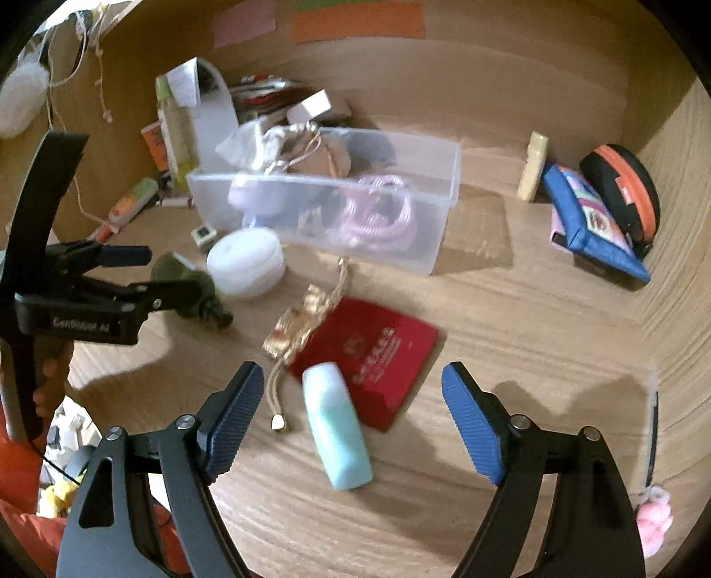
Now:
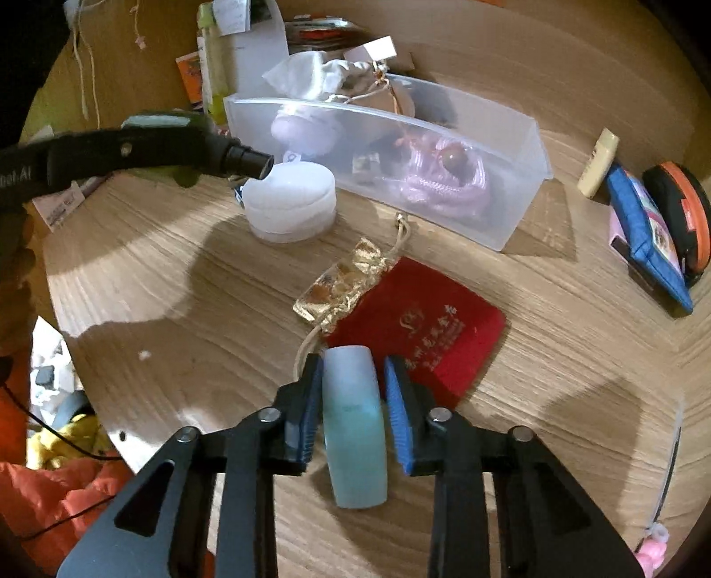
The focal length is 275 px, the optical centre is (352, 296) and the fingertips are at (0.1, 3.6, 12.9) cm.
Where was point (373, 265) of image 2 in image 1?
[320, 306]
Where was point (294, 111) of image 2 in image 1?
[243, 184]
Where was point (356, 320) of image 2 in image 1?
[309, 352]
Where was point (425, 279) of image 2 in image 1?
[363, 311]
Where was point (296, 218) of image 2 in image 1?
[251, 277]
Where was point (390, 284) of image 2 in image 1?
[334, 320]
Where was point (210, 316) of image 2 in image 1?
[194, 360]
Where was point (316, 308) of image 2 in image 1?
[279, 345]
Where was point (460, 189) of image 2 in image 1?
[389, 228]
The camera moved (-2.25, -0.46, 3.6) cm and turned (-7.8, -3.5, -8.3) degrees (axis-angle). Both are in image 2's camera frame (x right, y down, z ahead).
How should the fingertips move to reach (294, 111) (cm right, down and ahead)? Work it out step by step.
Match in image 1: (243, 184)
Lens distortion: too large to triangulate
Depth ≈ 16.4 cm
Right of the camera ≈ -4.2 cm
Down from the camera ≈ -13.4 cm
Offset = (right, down, depth) - fingertips = (-4.2, -13.4, 16.4) - (0.1, 3.6, 12.9) = (-4.3, -17.0, 3.5) cm
Would closing now pinch that exact spot? no
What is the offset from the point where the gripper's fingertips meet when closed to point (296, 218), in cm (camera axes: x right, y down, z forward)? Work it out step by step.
Match in image 1: (251, 277)
Lens distortion: too large to triangulate
Depth ≈ 15.7 cm
Right of the camera ≈ -3.3 cm
Down from the camera ≈ -4.7 cm
Offset = (right, down, depth) - fingertips = (-3.3, -4.7, 15.7) - (0.1, 3.6, 12.9) = (-3.4, -8.3, 2.8) cm
Would closing now pinch that exact spot? no
